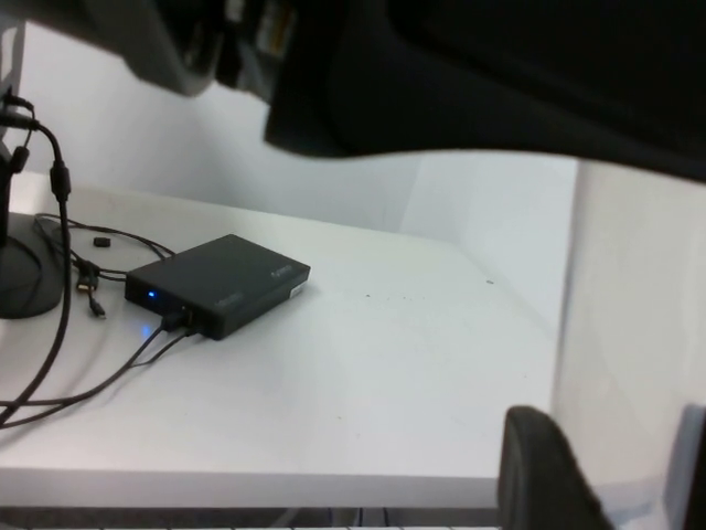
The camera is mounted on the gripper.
further back: the surface at x=151, y=155 or the surface at x=139, y=241: The surface at x=151, y=155.
depth reading for the surface at x=222, y=105: 106.2 cm.
the surface at x=93, y=197 distance from lens: 94.7 cm.
depth at the surface at x=318, y=367: 67.6 cm.
the surface at x=139, y=241 → the surface at x=77, y=473 length: 42.8 cm.
further back: the surface at x=325, y=341 or the surface at x=77, y=473: The surface at x=325, y=341.
